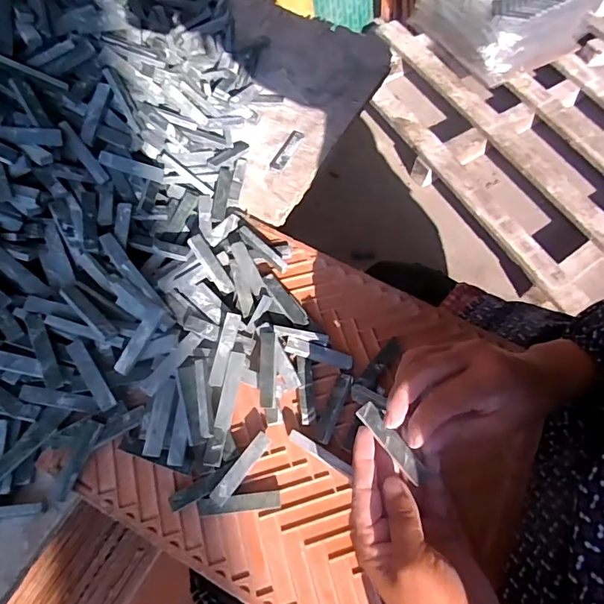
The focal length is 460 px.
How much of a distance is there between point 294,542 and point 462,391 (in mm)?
184

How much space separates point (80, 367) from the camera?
0.379m

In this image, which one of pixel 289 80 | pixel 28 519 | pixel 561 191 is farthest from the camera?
pixel 561 191

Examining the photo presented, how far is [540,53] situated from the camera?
1.193m

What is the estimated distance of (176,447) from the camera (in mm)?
374

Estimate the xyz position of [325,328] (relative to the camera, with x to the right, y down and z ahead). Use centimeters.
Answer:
(2.2, 2.5, 43.9)

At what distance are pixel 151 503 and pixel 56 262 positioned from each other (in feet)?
0.739

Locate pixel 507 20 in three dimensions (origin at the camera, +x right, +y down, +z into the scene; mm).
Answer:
(478, -655, 1067)

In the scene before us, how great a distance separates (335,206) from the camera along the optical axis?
3.629 feet

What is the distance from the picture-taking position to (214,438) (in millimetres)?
374

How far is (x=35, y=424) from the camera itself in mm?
373

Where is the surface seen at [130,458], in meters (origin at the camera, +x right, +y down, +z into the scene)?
(-0.141, 0.130, 0.379)

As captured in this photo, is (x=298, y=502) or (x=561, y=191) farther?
(x=561, y=191)

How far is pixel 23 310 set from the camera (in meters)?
0.378

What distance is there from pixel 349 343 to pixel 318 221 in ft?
2.260

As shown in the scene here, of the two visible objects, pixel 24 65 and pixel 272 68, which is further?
pixel 272 68

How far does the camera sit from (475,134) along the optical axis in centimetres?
111.3

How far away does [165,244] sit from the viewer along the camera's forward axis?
43.6 cm

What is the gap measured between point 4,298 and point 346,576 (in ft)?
1.139

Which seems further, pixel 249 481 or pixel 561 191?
pixel 561 191

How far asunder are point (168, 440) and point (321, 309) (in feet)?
0.595

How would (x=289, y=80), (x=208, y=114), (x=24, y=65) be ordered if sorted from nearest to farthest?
1. (x=24, y=65)
2. (x=208, y=114)
3. (x=289, y=80)

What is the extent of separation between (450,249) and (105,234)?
2.665ft
